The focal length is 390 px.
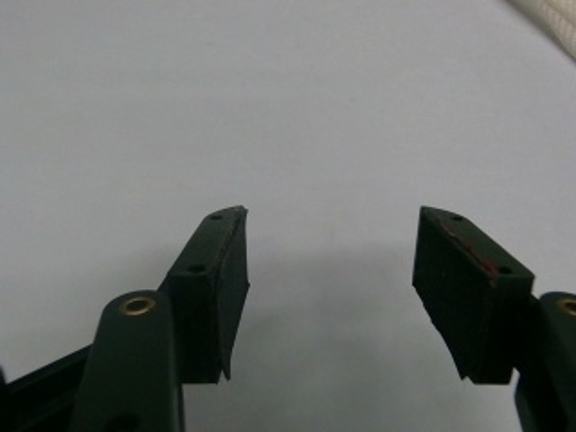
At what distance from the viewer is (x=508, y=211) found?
154 mm

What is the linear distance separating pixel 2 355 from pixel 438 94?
204mm

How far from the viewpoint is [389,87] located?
0.196 metres

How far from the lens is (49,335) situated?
4.25 inches

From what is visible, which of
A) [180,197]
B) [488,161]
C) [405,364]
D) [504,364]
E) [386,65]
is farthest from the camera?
[386,65]

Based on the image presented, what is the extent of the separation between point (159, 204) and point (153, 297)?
75mm

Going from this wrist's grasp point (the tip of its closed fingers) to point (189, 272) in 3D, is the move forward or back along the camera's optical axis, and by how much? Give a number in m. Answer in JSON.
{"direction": "back", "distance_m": 0.041}

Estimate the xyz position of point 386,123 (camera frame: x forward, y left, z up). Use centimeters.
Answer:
(17.8, -4.5, 4.2)

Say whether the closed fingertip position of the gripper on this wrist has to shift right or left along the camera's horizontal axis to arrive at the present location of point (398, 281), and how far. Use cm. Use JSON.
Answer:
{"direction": "right", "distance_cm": 2.5}

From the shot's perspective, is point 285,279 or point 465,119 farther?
point 465,119

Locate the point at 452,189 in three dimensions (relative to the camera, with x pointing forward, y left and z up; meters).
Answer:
(0.158, -0.067, 0.011)

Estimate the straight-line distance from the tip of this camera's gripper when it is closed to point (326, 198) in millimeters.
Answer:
37

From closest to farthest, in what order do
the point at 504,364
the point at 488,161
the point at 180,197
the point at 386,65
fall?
the point at 504,364 < the point at 180,197 < the point at 488,161 < the point at 386,65

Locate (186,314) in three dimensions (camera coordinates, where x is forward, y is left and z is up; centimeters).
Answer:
(7.1, 1.8, -1.8)

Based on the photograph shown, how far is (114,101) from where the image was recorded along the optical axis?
6.57 inches

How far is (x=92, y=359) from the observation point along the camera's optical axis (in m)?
0.056

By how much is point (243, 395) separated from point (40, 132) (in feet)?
0.413

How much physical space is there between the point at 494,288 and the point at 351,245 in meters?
0.069

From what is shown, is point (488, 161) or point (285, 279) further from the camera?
point (488, 161)

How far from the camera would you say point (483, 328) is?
0.072 metres

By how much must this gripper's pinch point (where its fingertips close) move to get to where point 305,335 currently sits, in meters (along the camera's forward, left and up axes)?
(0.003, 0.007, -0.029)

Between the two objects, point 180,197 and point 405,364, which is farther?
point 180,197

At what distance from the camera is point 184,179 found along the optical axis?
146mm

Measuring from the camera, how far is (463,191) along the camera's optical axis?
15.8 centimetres

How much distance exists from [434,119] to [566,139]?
0.066 m

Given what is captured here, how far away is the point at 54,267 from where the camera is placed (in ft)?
0.393
